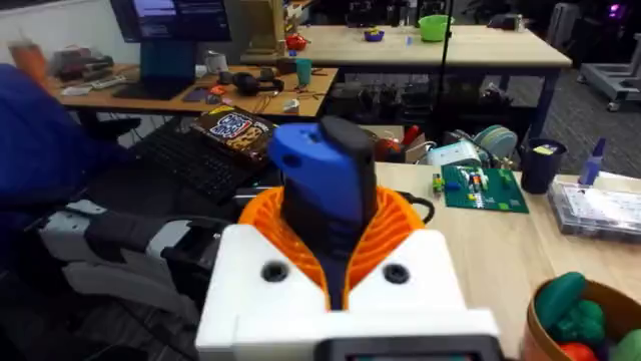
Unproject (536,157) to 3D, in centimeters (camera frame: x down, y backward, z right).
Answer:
(-3.5, -74.1, 42.8)

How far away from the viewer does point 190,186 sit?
879 millimetres

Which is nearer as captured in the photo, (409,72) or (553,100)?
(409,72)

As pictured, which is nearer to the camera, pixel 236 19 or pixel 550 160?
pixel 550 160

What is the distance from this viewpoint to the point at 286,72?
6.253ft

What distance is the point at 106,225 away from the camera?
1.387 feet

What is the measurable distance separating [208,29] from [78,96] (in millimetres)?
689

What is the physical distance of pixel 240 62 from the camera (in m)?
2.21

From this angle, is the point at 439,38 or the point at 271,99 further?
the point at 439,38

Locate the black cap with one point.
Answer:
(336, 132)

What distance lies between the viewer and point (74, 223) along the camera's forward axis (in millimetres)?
431

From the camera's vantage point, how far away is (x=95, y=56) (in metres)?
2.11

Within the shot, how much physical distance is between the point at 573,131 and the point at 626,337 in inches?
120.85

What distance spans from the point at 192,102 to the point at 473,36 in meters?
1.95

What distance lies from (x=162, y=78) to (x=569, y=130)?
3.01 meters

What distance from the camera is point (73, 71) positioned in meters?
2.01

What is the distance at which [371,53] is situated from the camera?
7.379ft

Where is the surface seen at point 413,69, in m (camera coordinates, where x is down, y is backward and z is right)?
(-0.611, -2.120, 0.510)
